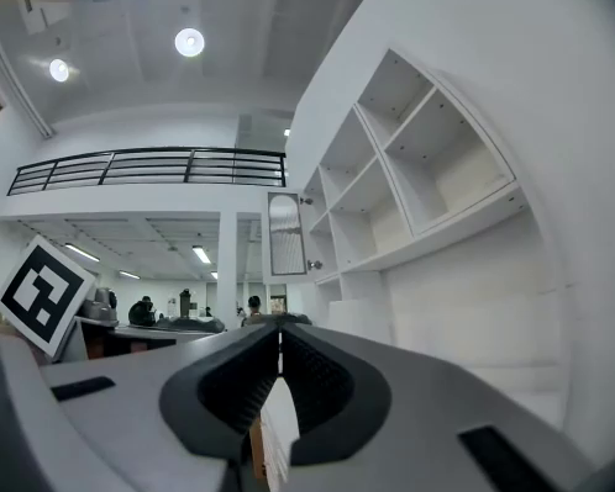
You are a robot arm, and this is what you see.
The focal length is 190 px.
Q1. Any idea how far the point at (408, 213) is from the point at (421, 318)?
[a] 48.1 cm
[b] 23.1 cm
[c] 11.1 cm
[d] 100.0 cm
A1. a

Q2. What's the distance from my viewpoint to the point at (304, 291)?
[a] 150.3 cm
[b] 211.3 cm
A2. b

Q3. i need the depth for the point at (408, 213)
[a] 98.7 cm
[b] 139.5 cm
[c] 69.8 cm
[d] 49.4 cm
A3. d

